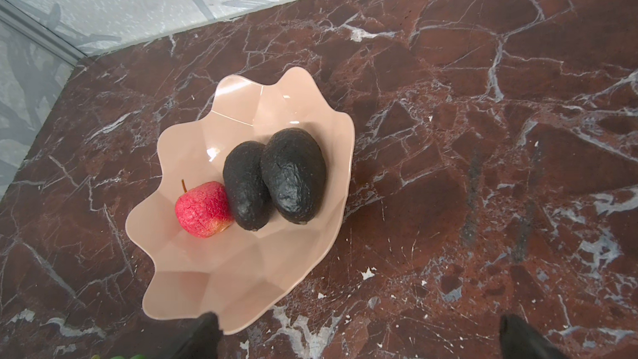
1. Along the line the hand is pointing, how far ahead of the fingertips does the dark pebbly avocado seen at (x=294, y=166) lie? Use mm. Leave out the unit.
170
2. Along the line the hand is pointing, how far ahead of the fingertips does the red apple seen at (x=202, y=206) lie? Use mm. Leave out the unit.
174
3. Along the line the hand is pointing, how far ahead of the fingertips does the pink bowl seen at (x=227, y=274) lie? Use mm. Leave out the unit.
148
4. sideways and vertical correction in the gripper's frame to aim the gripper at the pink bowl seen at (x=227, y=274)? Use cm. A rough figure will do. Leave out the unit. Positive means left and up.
[+13, -13]
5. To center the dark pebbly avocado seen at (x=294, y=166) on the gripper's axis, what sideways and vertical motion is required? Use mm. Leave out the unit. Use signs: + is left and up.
[+52, -30]
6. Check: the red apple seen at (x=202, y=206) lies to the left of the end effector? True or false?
true
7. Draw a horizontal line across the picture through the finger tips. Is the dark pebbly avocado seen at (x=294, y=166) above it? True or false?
true
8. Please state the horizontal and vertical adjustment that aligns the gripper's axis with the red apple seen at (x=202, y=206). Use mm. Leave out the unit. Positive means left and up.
[+149, -74]
